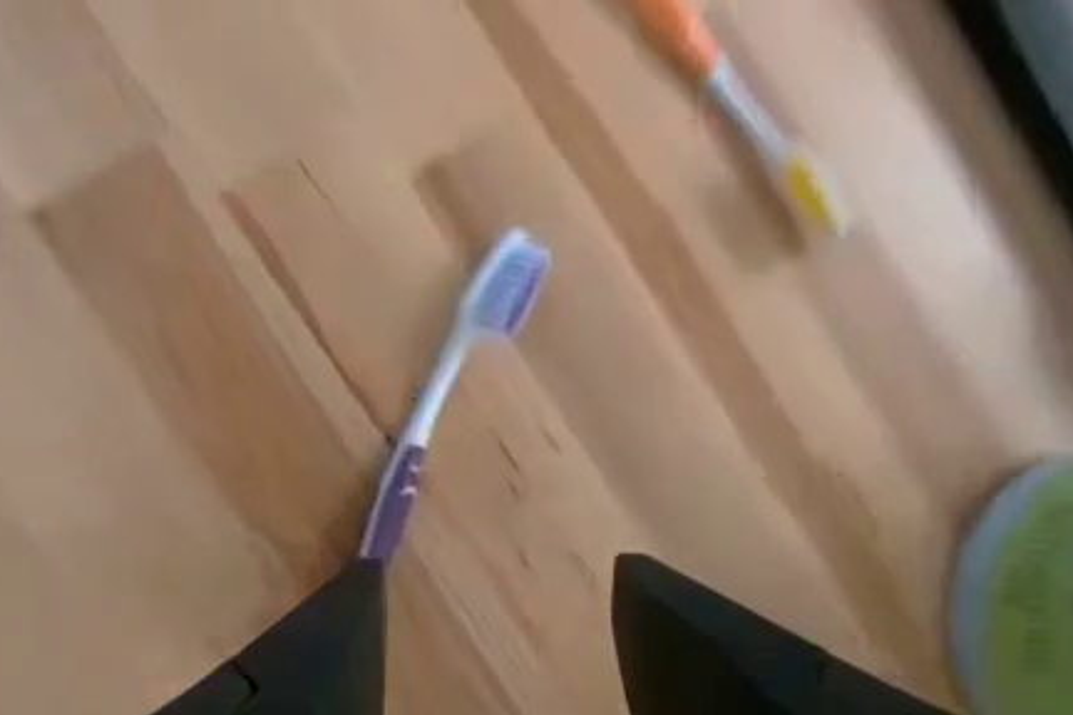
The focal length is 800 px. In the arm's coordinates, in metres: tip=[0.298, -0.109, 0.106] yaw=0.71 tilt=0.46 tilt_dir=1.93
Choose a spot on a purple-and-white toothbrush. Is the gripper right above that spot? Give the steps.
Purple-and-white toothbrush: pixel (398, 477)
Where the gripper would land: (407, 541)
Error right in the picture: about -0.003 m
Error up in the picture: about 0.017 m
Picture right, in the arm's axes = (cos(yaw), sin(yaw)) = (cos(0.71), sin(0.71)) = (0.758, 0.652)
Picture up, in the arm's axes = (-sin(yaw), cos(yaw)) = (-0.652, 0.758)
Move = error right * picture right + error up * picture up = -0.003 * (0.758, 0.652) + 0.017 * (-0.652, 0.758) = (-0.013, 0.011) m
New position = tip + move = (0.298, -0.109) + (-0.013, 0.011) = (0.285, -0.098) m
Length of the move = sqrt((-0.013)^2 + 0.011^2) = 0.017 m
Lined up (within 0.02 m)? 0.017 < 0.02, so yes
